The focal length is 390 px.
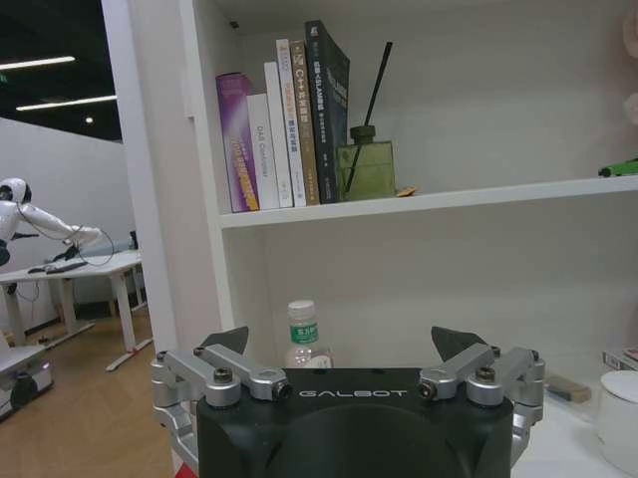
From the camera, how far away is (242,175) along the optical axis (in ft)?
1.94

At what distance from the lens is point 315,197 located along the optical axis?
0.58 metres

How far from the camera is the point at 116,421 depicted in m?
2.14

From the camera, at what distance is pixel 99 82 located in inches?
241.81

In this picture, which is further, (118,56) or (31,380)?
(31,380)

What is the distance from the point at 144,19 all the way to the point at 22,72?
7119 millimetres

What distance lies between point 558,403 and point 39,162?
5.01 metres

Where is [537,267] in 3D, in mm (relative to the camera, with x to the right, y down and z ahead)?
(419, 44, 751)

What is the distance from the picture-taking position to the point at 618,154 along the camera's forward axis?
2.339 ft

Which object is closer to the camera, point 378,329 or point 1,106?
point 378,329

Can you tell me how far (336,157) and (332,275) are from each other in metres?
0.27

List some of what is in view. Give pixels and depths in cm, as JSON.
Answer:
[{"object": "jar", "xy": [302, 335], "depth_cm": 57.2}]

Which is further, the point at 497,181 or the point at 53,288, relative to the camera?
the point at 53,288

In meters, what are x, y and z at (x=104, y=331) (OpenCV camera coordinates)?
(-2.113, 0.845, 3.792)

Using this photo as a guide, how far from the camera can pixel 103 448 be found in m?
1.90

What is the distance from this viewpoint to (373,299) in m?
0.79

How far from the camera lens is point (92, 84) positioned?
6147 mm

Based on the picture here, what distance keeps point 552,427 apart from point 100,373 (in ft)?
9.91
